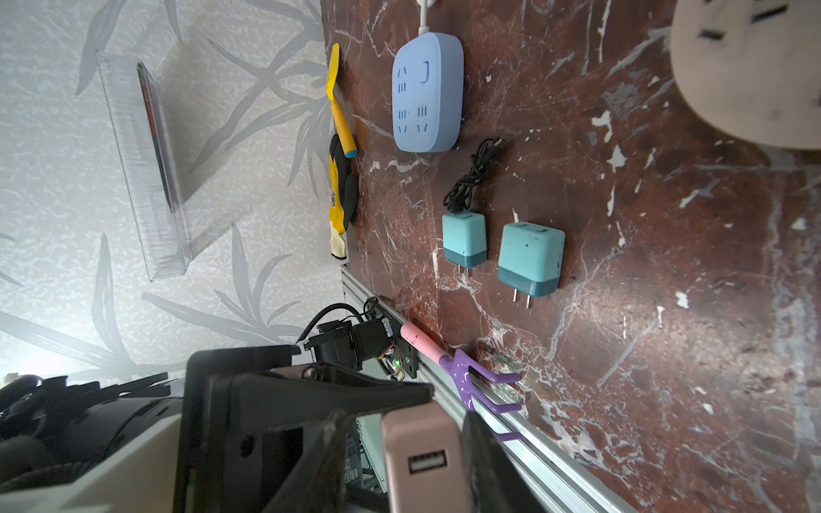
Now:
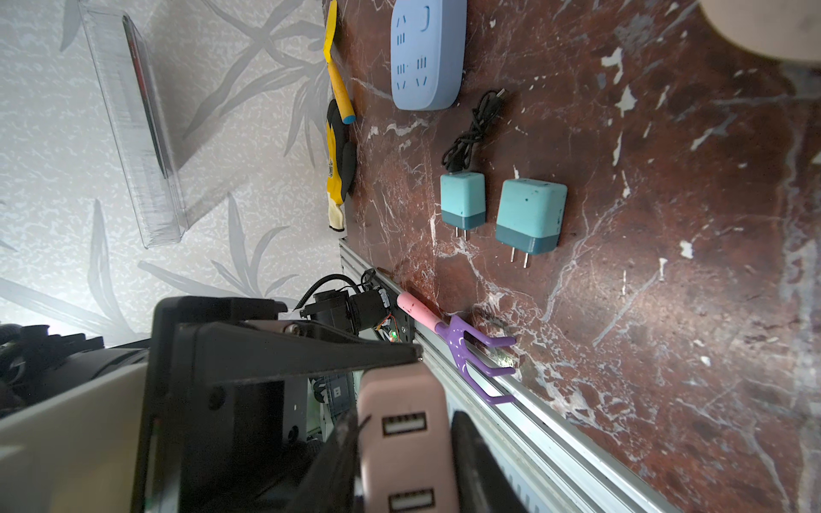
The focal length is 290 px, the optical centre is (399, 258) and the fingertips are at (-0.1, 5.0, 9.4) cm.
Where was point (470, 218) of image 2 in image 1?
[472, 257]
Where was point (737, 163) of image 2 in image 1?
[723, 223]
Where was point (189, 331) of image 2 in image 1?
[222, 384]
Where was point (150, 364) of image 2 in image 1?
[184, 416]
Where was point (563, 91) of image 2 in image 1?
[557, 145]
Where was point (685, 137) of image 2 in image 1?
[674, 196]
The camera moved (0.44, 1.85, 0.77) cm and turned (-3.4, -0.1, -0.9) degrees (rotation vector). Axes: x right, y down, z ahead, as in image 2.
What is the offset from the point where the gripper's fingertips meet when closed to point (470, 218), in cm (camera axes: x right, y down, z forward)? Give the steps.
In image 1: (472, 257)
Lens distortion: small, but non-square pixels can throw off triangulation
Depth by eye ≈ 26.5 cm
Right of the camera ≈ 6.4 cm
Down from the camera ≈ -3.5 cm
Offset = (right, down, depth) - fingertips = (6.4, -3.5, 26.5) - (-0.1, 5.0, 9.4) = (6.5, -8.5, 17.1) cm
Between the fingers? no
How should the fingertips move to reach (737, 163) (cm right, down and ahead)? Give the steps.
In image 1: (723, 223)
Lens distortion: small
With the camera's turn undone = (723, 223) rotated by (3.4, 0.1, 0.9) degrees = (728, 210)
Shift in y = 210 - 163 = 47 px
Pixels from centre = 210 - 258 = -48 px
Depth = (focal length · move down - pixels from centre · move ahead) / shift = (290 · 1.85 - (-48) · 0.77) / 47 = (536.5 - (-36.96)) / 47 = 573.46 / 47 = 12.2 cm
Right of the camera ≈ 14.3 cm
Down from the camera ≈ -3.8 cm
Offset = (right, down, depth) - fingertips = (14.3, -3.8, 12.2) - (-0.1, 5.0, 9.4) = (14.4, -8.8, 2.8) cm
Between the fingers? no
